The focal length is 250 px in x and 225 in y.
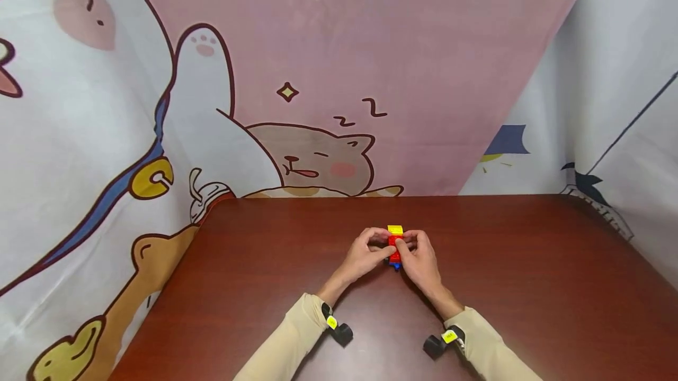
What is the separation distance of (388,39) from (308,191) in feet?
1.445

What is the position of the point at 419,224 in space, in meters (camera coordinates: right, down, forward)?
(0.231, 0.094, 0.656)

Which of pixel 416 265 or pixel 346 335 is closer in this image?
pixel 346 335

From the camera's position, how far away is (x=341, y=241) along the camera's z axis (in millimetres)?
609

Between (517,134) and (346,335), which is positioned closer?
(346,335)

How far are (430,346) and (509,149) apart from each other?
0.470 metres

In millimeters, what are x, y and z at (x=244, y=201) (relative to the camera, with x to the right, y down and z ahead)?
(-257, 31, 731)

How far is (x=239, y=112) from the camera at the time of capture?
1.668 feet

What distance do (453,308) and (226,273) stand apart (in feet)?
1.479

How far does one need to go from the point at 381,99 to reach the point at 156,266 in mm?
573

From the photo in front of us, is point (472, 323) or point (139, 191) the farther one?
point (139, 191)

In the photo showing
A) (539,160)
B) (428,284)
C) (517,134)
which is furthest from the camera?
(539,160)

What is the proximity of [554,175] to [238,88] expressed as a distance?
748 mm

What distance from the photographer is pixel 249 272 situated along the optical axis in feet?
1.776

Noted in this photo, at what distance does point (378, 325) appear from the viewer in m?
0.441

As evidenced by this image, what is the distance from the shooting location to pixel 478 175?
2.045 ft

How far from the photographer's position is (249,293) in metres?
0.508

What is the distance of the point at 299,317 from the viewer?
1.361 ft

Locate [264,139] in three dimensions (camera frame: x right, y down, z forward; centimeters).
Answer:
(-15.3, -13.1, 56.1)

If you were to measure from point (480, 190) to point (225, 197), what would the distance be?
0.717 metres

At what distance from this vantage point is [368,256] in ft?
1.596

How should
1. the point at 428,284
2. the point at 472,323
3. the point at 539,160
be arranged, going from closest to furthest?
the point at 472,323
the point at 428,284
the point at 539,160

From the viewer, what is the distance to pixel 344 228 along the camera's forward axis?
2.112 ft
